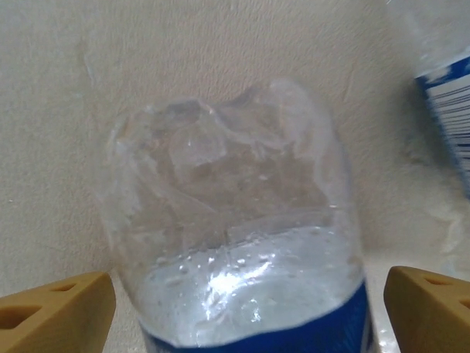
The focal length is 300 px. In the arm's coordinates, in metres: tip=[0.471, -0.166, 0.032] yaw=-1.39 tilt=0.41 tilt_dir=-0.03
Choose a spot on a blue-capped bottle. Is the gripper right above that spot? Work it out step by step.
Blue-capped bottle: pixel (224, 197)
Where the gripper would land: (244, 269)
Offset right in the picture ≈ -0.007 m
Offset up in the picture ≈ 0.026 m
Picture right, in the arm's axes = (cos(yaw), sin(yaw)) = (cos(-1.39), sin(-1.39)) = (0.180, -0.984)
Picture up, in the arm's axes = (-sin(yaw), cos(yaw)) = (0.984, 0.180)
Move = offset right × picture right + offset up × picture up = -0.007 × (0.180, -0.984) + 0.026 × (0.984, 0.180) = (0.024, 0.012) m
New position = tip + move = (0.471, -0.166) + (0.024, 0.012) = (0.495, -0.154) m
Distance to move = √(0.024² + 0.012²) = 0.027 m
Lined up (within 0.02 m)? 0.027 ≥ 0.02, so no
